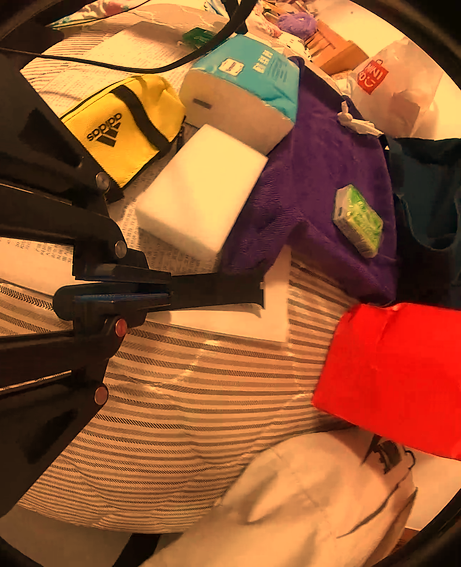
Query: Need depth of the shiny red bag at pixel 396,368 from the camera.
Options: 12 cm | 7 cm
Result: 12 cm
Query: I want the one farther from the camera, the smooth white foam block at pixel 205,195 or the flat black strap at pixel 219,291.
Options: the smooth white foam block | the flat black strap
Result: the flat black strap
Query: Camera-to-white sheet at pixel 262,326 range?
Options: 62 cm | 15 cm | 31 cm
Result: 15 cm
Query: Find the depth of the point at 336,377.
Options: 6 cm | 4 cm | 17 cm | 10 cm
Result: 17 cm
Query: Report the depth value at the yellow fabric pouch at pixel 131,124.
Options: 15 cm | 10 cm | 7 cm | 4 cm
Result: 10 cm
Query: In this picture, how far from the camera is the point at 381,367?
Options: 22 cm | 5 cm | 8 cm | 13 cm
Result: 13 cm
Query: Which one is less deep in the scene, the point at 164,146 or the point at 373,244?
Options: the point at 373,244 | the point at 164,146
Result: the point at 164,146
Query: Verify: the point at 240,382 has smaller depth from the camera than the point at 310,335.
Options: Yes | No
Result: Yes
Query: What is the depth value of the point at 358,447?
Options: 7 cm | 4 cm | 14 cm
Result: 14 cm
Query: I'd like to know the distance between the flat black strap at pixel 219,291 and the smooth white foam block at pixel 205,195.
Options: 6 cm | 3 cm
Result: 6 cm
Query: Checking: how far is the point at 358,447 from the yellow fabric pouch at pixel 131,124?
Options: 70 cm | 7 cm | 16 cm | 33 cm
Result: 33 cm
